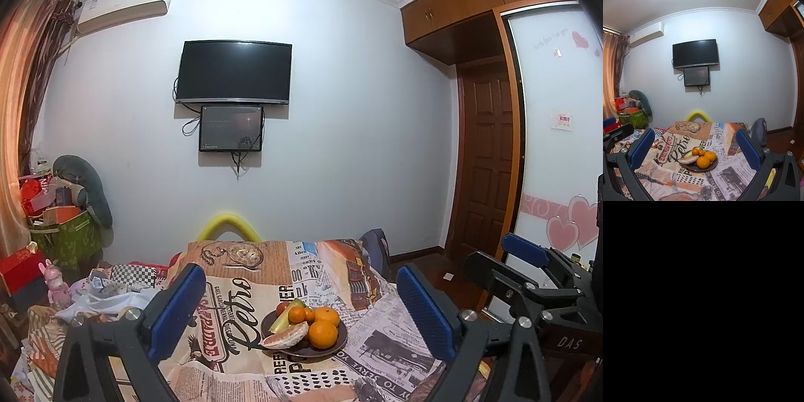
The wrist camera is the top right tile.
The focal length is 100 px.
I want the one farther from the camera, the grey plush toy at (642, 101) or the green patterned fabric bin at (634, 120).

grey plush toy

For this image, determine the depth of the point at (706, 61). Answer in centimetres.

140.5

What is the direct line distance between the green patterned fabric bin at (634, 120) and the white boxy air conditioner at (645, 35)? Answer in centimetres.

159.2

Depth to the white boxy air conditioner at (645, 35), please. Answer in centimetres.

131.8

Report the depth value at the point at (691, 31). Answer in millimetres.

1398

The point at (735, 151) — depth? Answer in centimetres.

50.8

